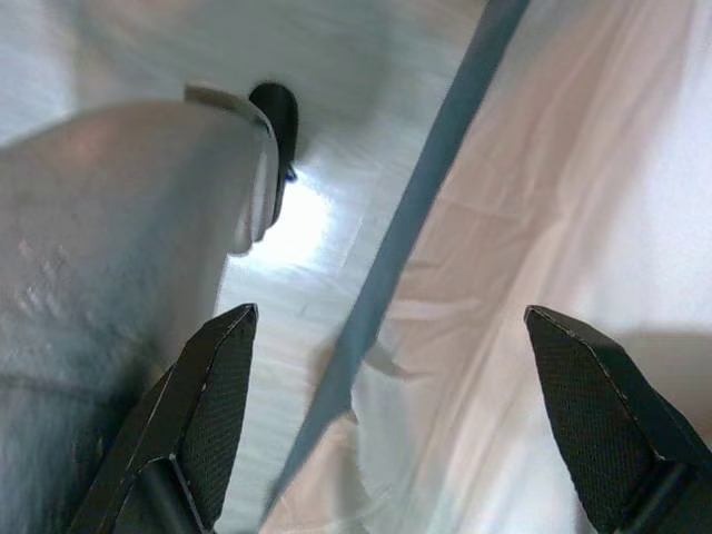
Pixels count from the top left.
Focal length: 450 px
Input: Where in the image do you see a white sheet, and how far from the camera (in cm)?
Output: column 577, row 200, 26.6 centimeters
